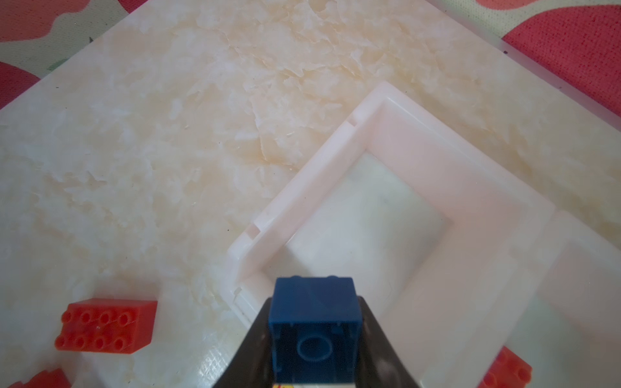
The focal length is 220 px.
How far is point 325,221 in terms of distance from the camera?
0.20 meters

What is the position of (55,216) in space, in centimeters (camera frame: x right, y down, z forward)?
(-26.2, 3.0, 22.1)

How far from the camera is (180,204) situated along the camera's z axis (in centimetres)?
21.6

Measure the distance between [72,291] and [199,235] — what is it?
0.12m

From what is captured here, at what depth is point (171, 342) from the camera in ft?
0.61

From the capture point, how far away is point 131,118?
243 millimetres

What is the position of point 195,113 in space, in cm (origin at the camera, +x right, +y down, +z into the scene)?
(-13.0, -7.5, 24.0)

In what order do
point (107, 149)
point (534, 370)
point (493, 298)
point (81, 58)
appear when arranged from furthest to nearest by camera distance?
point (81, 58) > point (107, 149) > point (534, 370) > point (493, 298)

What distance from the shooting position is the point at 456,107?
22.2 cm

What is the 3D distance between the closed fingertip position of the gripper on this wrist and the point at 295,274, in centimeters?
10.2

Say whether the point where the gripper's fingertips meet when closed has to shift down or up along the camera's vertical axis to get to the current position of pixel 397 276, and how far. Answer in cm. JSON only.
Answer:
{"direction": "down", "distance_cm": 2.3}

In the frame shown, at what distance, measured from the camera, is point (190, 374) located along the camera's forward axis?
181 mm

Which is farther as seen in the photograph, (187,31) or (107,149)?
(187,31)

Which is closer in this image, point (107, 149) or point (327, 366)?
point (327, 366)

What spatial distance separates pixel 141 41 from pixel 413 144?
0.34 m

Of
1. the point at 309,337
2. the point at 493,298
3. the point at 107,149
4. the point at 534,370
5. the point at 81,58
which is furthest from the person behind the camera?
the point at 81,58

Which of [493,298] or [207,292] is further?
[207,292]

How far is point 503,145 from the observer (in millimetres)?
210

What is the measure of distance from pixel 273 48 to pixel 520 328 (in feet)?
1.12

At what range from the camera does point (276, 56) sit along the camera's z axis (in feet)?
0.83

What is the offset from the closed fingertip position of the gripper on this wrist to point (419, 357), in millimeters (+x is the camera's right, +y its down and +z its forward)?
(54, 30, 15)

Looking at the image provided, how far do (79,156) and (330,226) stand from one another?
28.0 centimetres

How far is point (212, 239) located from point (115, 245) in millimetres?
96

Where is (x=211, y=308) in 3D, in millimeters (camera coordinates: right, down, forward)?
(-89, 102, 192)

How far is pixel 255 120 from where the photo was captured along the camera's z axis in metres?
0.23

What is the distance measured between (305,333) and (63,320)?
22.6cm

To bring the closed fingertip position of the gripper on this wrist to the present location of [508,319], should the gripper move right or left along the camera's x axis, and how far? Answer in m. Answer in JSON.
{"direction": "right", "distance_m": 0.098}
